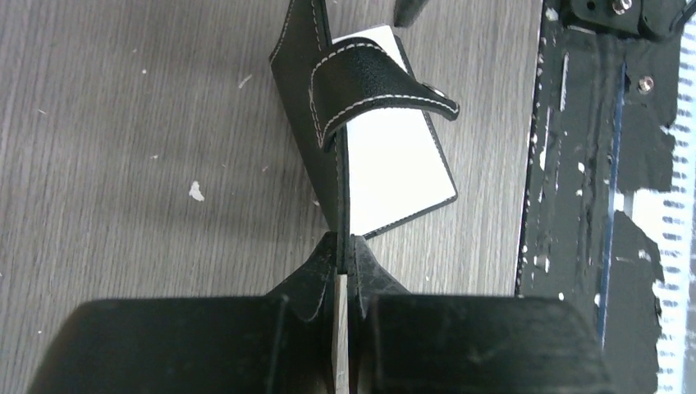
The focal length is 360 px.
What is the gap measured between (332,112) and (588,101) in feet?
0.701

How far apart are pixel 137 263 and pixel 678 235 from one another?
33.4 centimetres

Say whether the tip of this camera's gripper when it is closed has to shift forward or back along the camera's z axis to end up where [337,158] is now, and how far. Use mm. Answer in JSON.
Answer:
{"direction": "back", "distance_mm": 42}

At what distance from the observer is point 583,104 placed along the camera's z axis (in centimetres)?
23.1

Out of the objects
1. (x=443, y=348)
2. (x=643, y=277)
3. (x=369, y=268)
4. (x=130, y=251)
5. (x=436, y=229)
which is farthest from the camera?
(x=643, y=277)

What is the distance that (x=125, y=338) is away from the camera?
1.25 inches

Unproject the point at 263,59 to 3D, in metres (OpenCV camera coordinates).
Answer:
(-0.046, -0.077, 0.194)

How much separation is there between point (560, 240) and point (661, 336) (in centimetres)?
9.5

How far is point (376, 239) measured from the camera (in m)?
0.201

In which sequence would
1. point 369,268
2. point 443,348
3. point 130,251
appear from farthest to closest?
point 130,251, point 369,268, point 443,348

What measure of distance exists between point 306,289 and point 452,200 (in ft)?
0.460

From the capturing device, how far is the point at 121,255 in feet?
0.578

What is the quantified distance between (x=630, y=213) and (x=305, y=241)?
0.213 meters

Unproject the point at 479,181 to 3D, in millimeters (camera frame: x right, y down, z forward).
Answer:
(80, -11, 215)

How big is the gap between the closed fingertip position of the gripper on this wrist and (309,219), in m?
0.049

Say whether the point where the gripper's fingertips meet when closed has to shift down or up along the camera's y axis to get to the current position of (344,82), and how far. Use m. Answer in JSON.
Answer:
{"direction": "up", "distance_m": 0.050}

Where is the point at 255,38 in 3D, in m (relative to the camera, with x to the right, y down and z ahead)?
(-0.050, -0.088, 0.194)

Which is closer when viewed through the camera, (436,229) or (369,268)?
(369,268)

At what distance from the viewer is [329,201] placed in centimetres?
17.5

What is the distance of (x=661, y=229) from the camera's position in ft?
0.769

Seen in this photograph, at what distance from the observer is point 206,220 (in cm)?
18.5

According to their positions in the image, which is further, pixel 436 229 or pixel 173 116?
pixel 436 229

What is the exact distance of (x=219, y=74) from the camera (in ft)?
0.620

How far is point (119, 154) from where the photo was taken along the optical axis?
178mm

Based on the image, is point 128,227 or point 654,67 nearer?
point 128,227

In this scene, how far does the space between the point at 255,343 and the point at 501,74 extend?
0.772 feet

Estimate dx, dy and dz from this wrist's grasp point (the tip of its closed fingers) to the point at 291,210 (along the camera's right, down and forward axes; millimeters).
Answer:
(-28, -12, 44)
